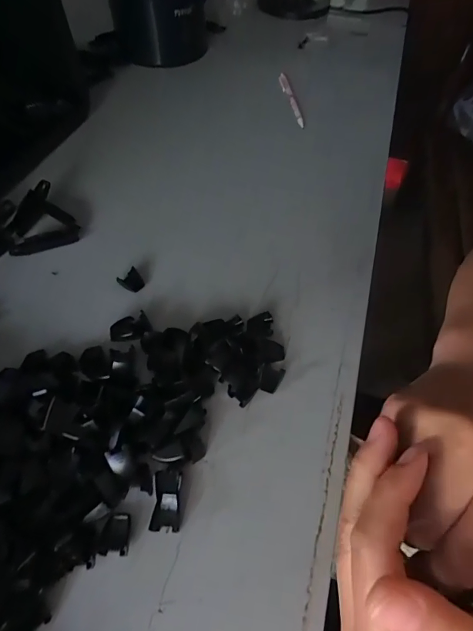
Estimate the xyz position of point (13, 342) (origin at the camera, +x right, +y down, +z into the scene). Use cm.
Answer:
(-18.7, 2.2, 34.4)

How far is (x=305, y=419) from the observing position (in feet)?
1.008

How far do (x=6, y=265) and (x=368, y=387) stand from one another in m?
0.788

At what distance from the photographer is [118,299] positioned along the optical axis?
1.212ft

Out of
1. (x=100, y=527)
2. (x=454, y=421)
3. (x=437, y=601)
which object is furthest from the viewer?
(x=100, y=527)

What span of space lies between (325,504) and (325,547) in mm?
25

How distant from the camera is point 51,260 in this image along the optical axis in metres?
0.396

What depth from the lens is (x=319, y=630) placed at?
0.789 ft

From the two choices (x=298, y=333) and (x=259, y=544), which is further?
(x=298, y=333)

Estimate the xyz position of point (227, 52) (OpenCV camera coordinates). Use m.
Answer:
(-0.017, -0.492, 0.710)

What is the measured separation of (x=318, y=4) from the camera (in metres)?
0.764

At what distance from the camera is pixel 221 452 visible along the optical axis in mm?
293

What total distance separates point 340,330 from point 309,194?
587mm

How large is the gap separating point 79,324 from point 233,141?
56.1 cm

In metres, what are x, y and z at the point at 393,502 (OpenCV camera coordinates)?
(0.061, 0.071, 0.152)

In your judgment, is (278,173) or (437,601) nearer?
(437,601)

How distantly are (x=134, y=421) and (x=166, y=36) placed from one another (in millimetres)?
679

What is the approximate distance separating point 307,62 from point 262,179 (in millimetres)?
236

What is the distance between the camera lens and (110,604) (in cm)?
24.8

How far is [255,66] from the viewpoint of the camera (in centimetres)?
73.7

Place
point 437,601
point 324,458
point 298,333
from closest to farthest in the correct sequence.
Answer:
point 437,601, point 324,458, point 298,333

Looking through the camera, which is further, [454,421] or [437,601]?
[454,421]

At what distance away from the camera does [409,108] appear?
99.3 centimetres
